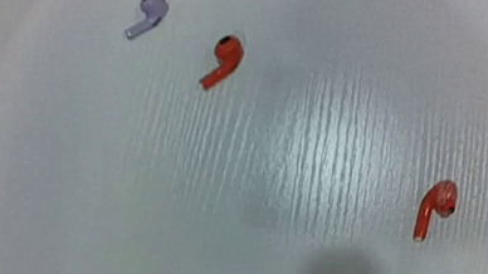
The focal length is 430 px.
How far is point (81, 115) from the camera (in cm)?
24.7
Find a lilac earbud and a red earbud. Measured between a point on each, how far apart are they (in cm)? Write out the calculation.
Lilac earbud: at (149, 13), depth ≈ 24.1 cm
Red earbud: at (224, 62), depth ≈ 22.8 cm
Difference in the image plane ≈ 5.7 cm
Depth difference = 24.1 - 22.8 = 1.3 cm
Distance = sqrt(difference in the image plane^2 + depth difference^2) = sqrt(5.7^2 + 1.3^2) = 5.8 cm
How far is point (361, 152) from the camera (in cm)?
21.1
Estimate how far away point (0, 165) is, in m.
0.26
